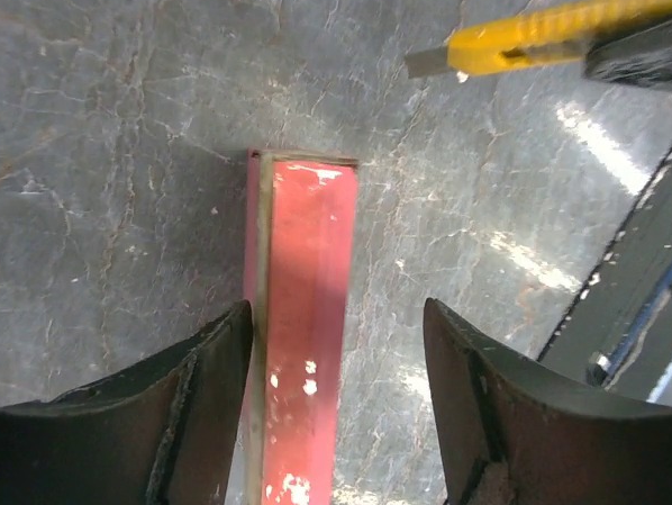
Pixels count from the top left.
what is distance of point <196, 463> to the camera
Tell me briefly.

I'd estimate 91 mm.

what is distance of point <502, 265> to the camera
Tell me briefly.

I'd estimate 252 mm.

what is distance of point <168, 227> to the camera
Tell me briefly.

I'd estimate 188 mm.

what is distance of point <451, 294> to the camera
Tell me briefly.

I'd estimate 244 mm.

what is distance of point <44, 97> to the camera
Tell me briefly.

I'd estimate 163 mm.

what is distance of point <227, 264> to the camera
Tell me briefly.

I'd estimate 200 mm.

Please report the distance between the lens and point <308, 328>. Tell me briefly.

Its depth is about 127 mm.

